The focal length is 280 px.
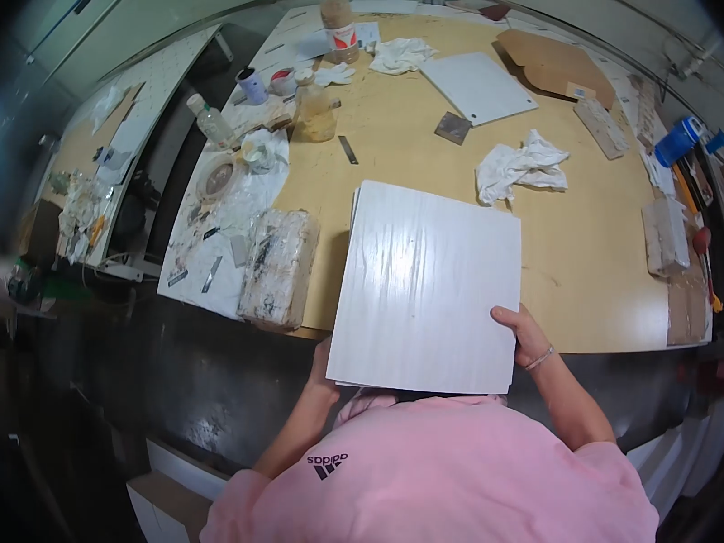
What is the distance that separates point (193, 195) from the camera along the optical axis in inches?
26.45

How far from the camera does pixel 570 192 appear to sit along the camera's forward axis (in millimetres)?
541

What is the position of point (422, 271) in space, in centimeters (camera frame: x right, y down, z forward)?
(8.3, 0.0, 37.6)

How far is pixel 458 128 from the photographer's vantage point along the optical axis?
57.2cm

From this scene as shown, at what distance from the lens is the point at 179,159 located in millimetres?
1514

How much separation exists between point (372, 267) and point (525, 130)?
591 millimetres

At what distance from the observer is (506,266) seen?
1.268ft

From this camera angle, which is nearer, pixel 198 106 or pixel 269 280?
pixel 269 280

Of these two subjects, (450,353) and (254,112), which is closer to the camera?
(450,353)

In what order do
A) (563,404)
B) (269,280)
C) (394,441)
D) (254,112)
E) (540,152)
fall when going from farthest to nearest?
(254,112)
(540,152)
(269,280)
(563,404)
(394,441)

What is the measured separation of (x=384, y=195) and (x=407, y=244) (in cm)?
8.0

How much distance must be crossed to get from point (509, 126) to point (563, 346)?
0.563 meters

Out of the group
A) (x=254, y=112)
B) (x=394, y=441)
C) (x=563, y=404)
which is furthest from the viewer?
(x=254, y=112)

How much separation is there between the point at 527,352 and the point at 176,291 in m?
0.780

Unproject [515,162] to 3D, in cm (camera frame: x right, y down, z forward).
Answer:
(33.7, -23.8, 50.9)

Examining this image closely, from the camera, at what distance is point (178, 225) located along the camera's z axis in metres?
0.653

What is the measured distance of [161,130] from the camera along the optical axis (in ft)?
3.981

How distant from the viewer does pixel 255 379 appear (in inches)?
54.82

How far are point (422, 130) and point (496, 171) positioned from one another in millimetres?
204

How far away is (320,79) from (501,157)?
1.809ft

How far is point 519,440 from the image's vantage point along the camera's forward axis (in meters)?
0.207

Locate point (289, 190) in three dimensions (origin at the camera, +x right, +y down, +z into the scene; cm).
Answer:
(-17.3, -19.4, 63.2)
